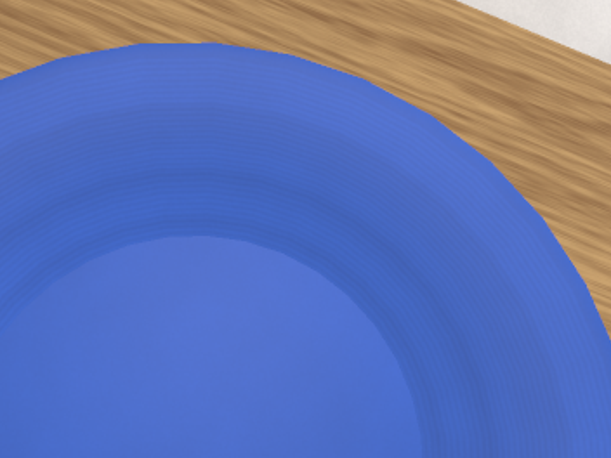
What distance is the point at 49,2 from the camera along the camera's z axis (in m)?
0.135

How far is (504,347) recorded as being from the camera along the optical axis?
0.134 m

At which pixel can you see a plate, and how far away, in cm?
(174, 354), 13.2 cm

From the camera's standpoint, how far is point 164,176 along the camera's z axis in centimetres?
12.8

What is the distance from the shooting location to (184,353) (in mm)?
132

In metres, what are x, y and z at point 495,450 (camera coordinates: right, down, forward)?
(0.043, 0.050, 0.136)

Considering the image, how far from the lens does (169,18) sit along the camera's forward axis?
13.9 centimetres

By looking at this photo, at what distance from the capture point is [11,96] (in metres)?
0.113

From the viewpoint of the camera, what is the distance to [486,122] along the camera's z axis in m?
0.150

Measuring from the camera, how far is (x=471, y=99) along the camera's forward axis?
0.493 ft

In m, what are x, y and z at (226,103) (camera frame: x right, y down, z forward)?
(-0.018, -0.028, 0.123)
